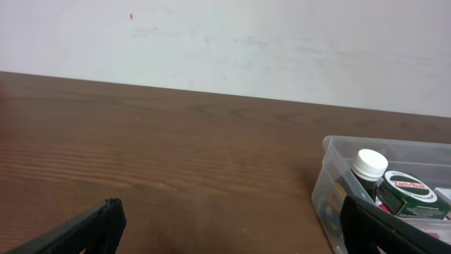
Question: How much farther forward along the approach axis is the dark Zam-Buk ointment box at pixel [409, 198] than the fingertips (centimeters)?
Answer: 12.5cm from the fingertips.

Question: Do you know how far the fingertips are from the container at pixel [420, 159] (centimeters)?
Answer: 35.3cm from the fingertips.

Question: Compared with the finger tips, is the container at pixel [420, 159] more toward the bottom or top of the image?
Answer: The container at pixel [420, 159] is nearer the top of the image than the finger tips.

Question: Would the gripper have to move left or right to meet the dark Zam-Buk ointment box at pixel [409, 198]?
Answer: From what I can see, right.

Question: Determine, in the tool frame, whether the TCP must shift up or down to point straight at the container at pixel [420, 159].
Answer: Shift down.

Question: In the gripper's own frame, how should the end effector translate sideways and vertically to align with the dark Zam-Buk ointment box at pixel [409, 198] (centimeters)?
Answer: Move 20.8cm to the right and 11.3cm down.

